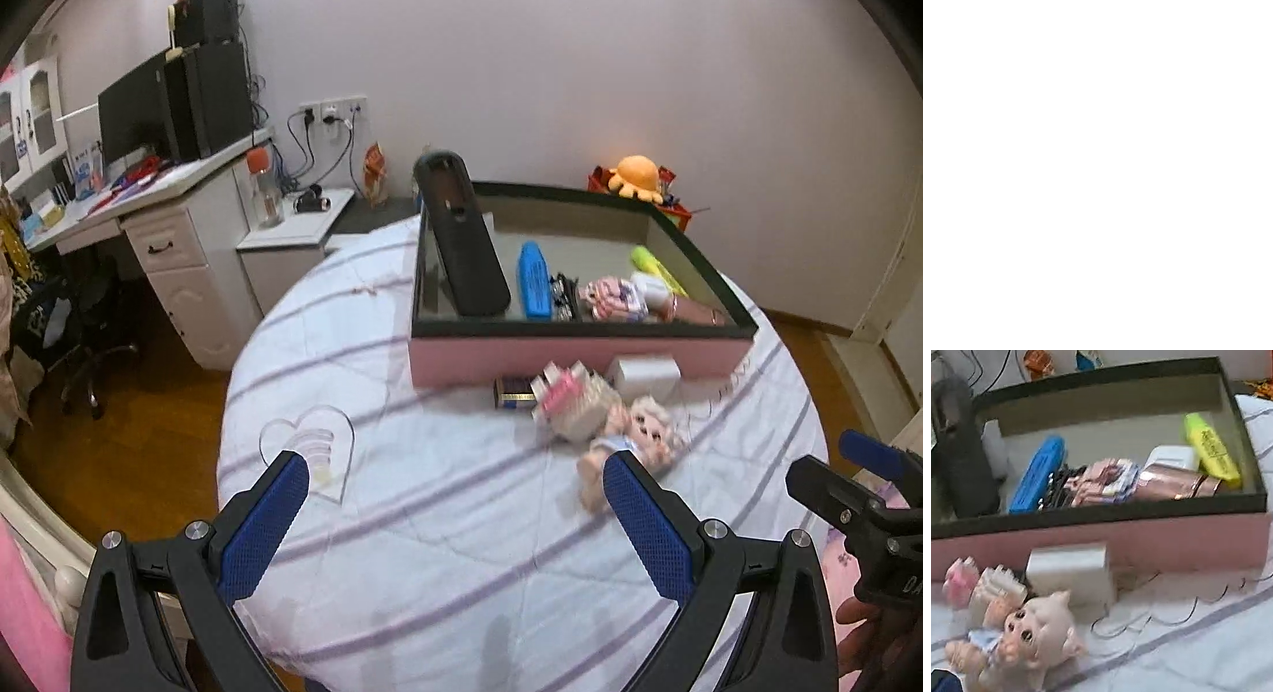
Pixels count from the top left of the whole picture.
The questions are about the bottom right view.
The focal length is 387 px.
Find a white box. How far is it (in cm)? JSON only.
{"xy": [1074, 572], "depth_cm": 22.8}
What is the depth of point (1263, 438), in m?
0.33
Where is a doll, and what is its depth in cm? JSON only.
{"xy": [1023, 644], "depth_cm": 20.1}
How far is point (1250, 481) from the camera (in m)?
0.25
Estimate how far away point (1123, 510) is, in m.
0.22
